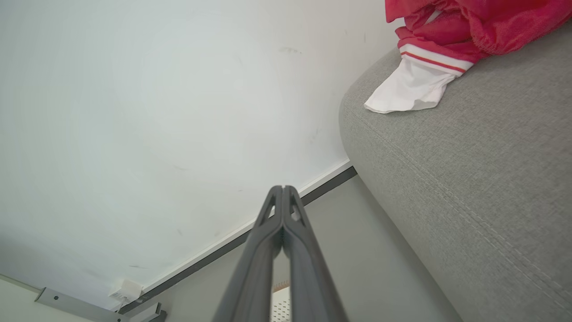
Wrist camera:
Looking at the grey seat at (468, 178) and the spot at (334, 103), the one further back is the spot at (334, 103).
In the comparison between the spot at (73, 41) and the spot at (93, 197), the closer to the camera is the spot at (73, 41).
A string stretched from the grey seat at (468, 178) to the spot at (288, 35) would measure 46 cm.
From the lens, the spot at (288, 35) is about 48 cm away.
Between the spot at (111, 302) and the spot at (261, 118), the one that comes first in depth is the spot at (261, 118).
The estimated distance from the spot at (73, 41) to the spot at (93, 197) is 43 cm.
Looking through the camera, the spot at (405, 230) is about 30 cm away.
